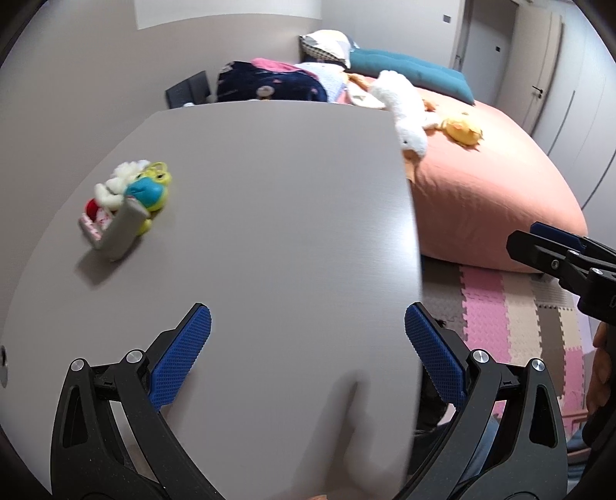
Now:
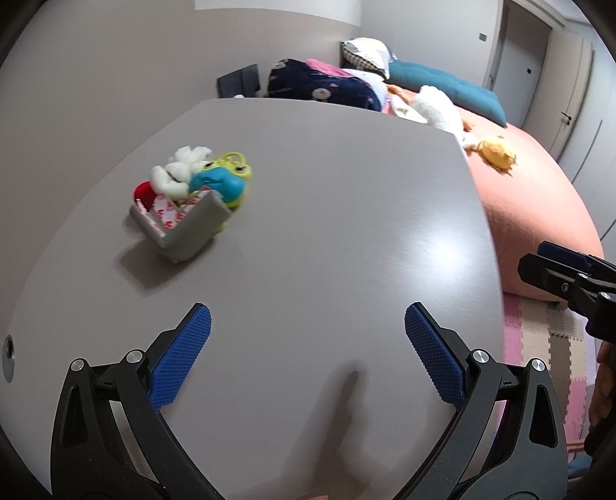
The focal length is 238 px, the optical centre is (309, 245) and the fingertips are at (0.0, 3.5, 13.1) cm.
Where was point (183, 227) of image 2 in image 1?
[110, 231]
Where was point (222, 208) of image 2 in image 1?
[140, 212]
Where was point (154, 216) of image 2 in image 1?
[97, 225]
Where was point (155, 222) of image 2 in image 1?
[97, 230]
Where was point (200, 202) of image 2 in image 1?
[120, 210]
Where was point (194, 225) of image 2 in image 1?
[118, 229]
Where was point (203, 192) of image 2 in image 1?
[128, 201]
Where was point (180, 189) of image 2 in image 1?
[116, 200]
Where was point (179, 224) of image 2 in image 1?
[107, 230]
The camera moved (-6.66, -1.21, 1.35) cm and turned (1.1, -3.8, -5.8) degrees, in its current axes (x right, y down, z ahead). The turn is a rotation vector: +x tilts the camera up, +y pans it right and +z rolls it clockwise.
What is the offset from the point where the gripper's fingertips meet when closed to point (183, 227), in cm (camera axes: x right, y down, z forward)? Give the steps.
Same point in image 1: (110, 231)
Lens distortion: too large to triangulate
Depth by eye ≈ 13.9 cm
Right of the camera ≈ -8.2 cm
Down from the camera ≈ -1.2 cm
Offset = (right, down, depth) − fingertips = (-8.2, -1.2, 13.9) − (0.0, 3.5, 13.1) = (-8.2, -4.7, 0.8) cm
If I closed now, would that point be between the fingertips? no
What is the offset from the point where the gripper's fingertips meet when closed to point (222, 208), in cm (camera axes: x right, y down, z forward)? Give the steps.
Same point in image 1: (140, 212)
Lens distortion: too large to triangulate
Depth by eye ≈ 15.2 cm
Right of the camera ≈ -5.9 cm
Down from the camera ≈ -2.5 cm
Offset = (right, down, depth) − fingertips = (-5.9, -2.5, 15.2) − (0.0, 3.5, 13.1) = (-5.9, -6.0, 2.1) cm
If I closed now, would that point be between the fingertips? no
